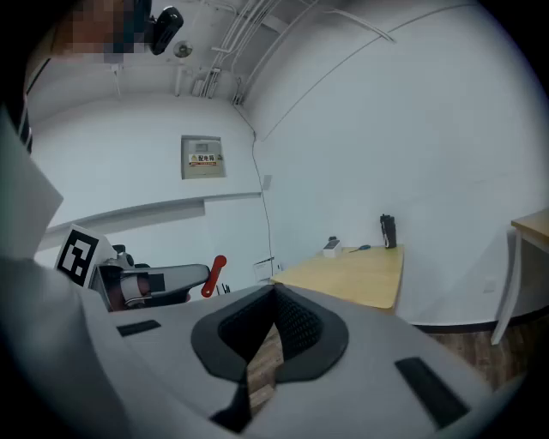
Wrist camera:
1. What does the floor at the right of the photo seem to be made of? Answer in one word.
Wood
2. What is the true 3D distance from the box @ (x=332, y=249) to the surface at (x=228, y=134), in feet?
6ft.
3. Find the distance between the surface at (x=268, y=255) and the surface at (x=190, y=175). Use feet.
4ft.
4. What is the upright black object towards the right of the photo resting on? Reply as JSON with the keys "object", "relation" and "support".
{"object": "upright black object", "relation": "on", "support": "light-coloured table"}
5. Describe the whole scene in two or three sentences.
A wide-angle view shows a plain room with white walls, with pipes running along the ceiling and a panel with a warning label set high on one wall. A light-coloured table holds a few small items on the right, while a machine with a red part and a black-and-white square marker is on the left. A dark, textured gripper part is in the foreground.
